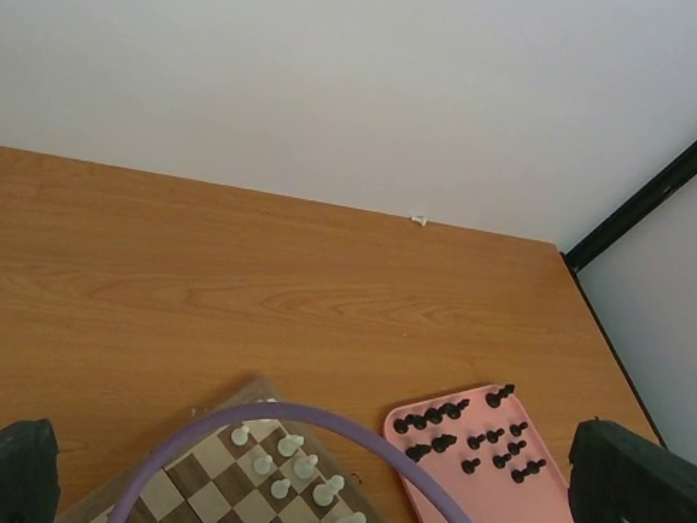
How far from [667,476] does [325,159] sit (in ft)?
2.40

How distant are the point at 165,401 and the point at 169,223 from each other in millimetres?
241

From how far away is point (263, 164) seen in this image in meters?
0.76

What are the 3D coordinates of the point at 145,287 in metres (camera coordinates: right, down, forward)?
(-0.231, 0.030, 0.617)

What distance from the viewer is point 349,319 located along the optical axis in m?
0.73

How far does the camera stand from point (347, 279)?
0.77 meters

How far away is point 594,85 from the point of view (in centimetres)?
77.1

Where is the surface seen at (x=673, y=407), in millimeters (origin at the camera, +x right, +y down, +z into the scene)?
(517, 232, 917)

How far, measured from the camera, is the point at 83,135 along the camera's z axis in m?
0.66

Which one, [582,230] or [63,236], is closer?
[63,236]

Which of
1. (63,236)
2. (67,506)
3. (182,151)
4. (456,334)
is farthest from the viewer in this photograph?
(456,334)

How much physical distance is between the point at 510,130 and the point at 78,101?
575 mm

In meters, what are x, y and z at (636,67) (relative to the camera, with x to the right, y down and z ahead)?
(0.385, -0.260, 0.762)

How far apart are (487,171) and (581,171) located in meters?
0.17

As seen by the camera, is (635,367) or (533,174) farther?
(635,367)

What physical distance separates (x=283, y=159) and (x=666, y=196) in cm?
65.5

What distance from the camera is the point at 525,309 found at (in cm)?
90.1

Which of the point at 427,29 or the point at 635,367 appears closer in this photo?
the point at 427,29

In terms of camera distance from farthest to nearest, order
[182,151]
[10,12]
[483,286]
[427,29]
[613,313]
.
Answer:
1. [613,313]
2. [483,286]
3. [182,151]
4. [427,29]
5. [10,12]

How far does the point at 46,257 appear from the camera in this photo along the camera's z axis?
58.5 cm

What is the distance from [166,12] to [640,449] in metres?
0.61

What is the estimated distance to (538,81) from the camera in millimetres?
747

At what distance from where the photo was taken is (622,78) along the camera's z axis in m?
0.77
